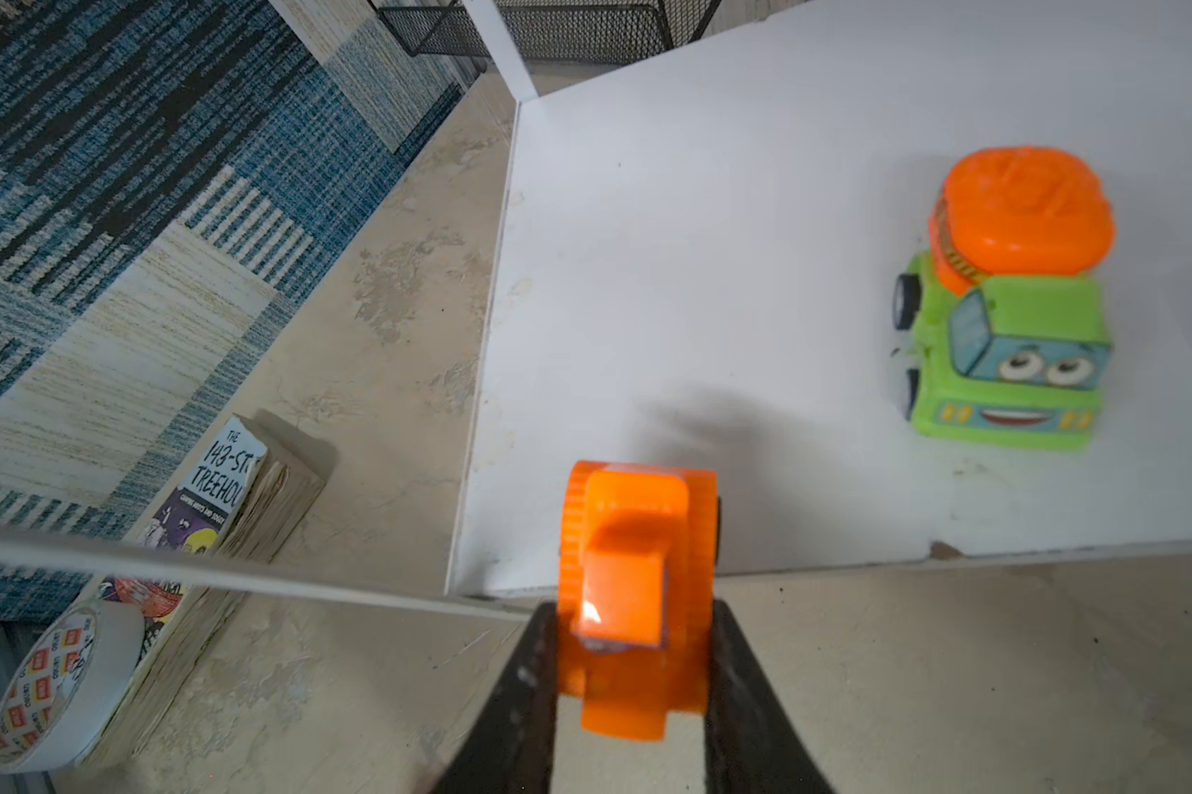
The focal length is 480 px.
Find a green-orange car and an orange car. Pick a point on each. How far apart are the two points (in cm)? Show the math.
Green-orange car: pixel (1010, 315), depth ≈ 8.1 cm
Orange car: pixel (632, 591), depth ≈ 7.2 cm
Offset in the image plane ≈ 7.6 cm
Depth offset = 8.1 - 7.2 = 0.9 cm
Straight-line distance = √(offset in the image plane² + depth offset²) = √(7.6² + 0.9²) = 7.7 cm
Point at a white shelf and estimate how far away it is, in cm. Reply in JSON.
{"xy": [693, 241], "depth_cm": 15.3}
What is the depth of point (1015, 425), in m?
0.089
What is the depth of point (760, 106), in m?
0.171
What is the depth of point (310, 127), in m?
0.526
